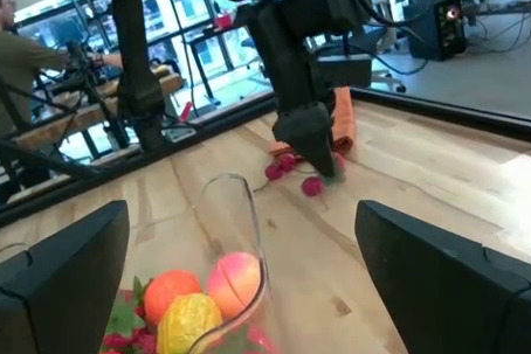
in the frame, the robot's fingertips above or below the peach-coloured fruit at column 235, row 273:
Above.
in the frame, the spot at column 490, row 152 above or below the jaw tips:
Above.
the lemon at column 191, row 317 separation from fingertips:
19.3 centimeters.
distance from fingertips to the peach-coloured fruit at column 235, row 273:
20.9 centimeters.
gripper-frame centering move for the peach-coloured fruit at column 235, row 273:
Right 0.4 centimeters and down 14.2 centimeters.
